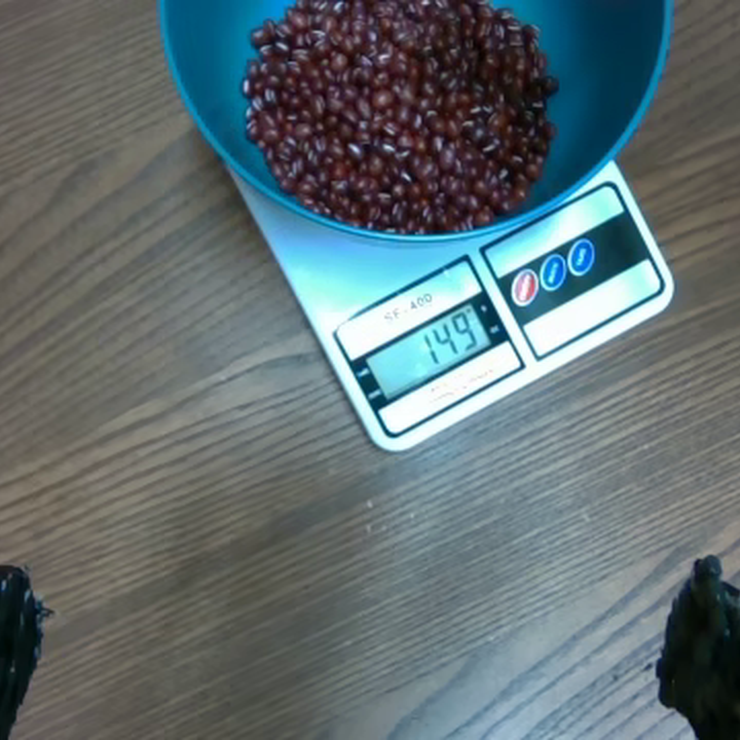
Work out how far left or right the scale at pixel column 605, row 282 is from the claw. (in inches) No need to be exact. Answer: right: 4 in
how far is the display off the gripper centerline, left or right? (in inches) No need to be exact. Answer: right: 1 in
Exercise: find the lateral displacement from the fingertips to the bowl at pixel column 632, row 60. (in inches) No need to be exact. Answer: right: 4 in
How much should the hand move in the plane at right angles to the fingers to point right at the beans? (in inches) No need to be exact. Answer: right: 0 in, up: 2 in
How far up or down in the gripper frame must the TCP shift to be aligned with the bowl? (in inches) No need to be exact. Answer: up: 3 in
